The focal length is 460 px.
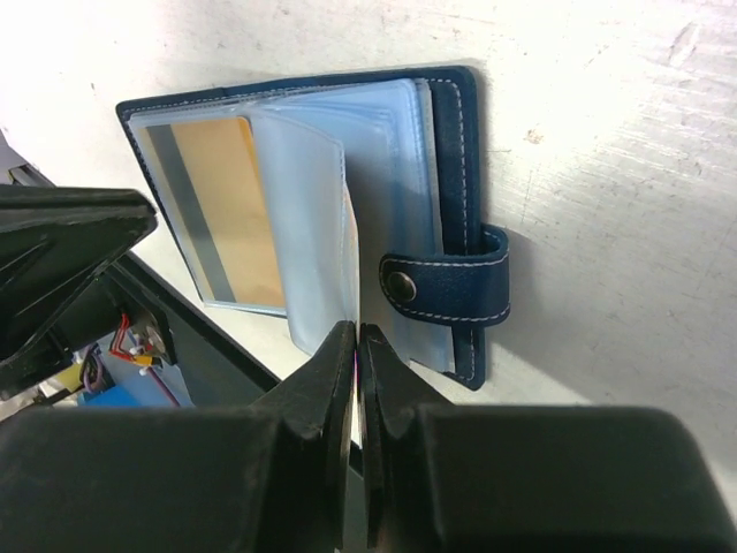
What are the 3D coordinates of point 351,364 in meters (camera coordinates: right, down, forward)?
(-0.004, 0.023, 0.115)

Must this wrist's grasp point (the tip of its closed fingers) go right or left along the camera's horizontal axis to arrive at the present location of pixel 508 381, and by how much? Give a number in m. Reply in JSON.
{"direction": "right", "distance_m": 0.050}

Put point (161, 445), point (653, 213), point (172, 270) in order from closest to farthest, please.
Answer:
1. point (161, 445)
2. point (653, 213)
3. point (172, 270)

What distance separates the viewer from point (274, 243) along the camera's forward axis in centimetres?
18.0

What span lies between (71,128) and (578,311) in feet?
1.25

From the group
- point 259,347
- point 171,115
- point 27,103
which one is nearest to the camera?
point 171,115

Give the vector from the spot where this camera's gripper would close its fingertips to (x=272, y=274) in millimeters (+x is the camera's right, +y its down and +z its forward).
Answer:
(-37, -19, 46)

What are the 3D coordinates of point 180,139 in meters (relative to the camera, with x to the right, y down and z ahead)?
(-0.072, -0.052, 0.174)

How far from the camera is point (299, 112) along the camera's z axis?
0.460 ft

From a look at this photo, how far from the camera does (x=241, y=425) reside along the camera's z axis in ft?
0.11

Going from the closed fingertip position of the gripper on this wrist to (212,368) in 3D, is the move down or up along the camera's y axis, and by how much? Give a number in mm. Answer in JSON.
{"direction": "down", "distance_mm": 58}

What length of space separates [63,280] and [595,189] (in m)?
0.19

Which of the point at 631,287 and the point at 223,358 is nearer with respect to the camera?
the point at 631,287

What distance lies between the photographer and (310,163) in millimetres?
147

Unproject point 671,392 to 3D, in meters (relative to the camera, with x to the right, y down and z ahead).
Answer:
(0.077, 0.029, 0.113)

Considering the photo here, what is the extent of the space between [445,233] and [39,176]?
57.2 centimetres

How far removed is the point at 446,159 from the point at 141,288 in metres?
0.37

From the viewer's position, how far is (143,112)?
0.18 meters

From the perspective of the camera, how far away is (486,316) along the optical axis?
0.404 ft

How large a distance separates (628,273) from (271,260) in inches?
5.20

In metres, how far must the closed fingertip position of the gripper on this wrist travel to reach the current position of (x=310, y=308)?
0.04

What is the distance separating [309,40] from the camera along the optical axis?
142 millimetres

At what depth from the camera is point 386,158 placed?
0.13 meters

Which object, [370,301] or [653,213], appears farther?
[370,301]

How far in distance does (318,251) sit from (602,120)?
3.94 inches

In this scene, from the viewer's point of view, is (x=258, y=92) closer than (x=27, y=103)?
Yes

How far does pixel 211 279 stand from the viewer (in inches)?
8.55
